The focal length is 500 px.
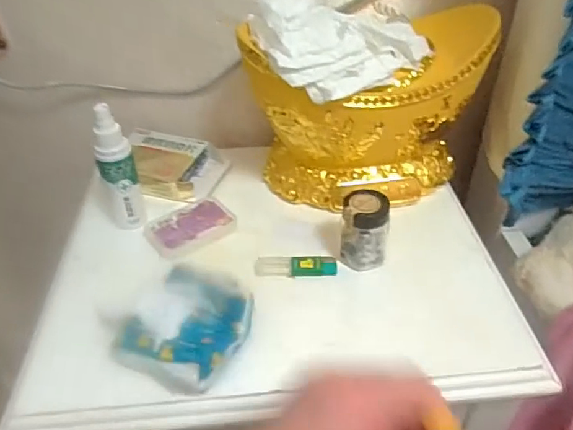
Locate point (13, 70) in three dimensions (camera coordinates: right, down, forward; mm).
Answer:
(-342, -182, 625)

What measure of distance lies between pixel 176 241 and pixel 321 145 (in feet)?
0.619

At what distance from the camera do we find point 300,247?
0.541m

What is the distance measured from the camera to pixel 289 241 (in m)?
0.550

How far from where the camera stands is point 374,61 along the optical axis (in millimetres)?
503

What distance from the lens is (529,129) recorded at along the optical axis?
53.7 centimetres

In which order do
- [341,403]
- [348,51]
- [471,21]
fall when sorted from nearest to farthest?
[341,403] < [348,51] < [471,21]

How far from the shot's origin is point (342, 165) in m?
0.570

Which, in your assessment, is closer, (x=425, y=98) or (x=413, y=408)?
(x=413, y=408)

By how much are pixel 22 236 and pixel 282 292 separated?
59.1 centimetres

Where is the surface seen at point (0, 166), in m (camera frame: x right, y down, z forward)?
(-0.451, -0.077, 0.784)

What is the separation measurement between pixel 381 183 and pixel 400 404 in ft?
1.221

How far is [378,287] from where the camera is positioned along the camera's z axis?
50.2cm

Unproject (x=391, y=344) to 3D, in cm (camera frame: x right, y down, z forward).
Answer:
(9.6, 11.8, 45.4)

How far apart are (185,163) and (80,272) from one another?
0.181 metres

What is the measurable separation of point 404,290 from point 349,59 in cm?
23.5

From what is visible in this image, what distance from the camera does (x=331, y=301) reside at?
49.4cm

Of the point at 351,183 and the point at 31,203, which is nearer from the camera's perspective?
the point at 351,183

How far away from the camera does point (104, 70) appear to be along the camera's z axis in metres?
0.658

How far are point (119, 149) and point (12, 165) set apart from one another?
14.88 inches

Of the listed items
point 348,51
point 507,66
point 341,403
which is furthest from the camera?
point 507,66

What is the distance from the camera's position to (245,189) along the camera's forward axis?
24.65 inches

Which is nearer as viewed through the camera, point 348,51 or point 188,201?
point 348,51
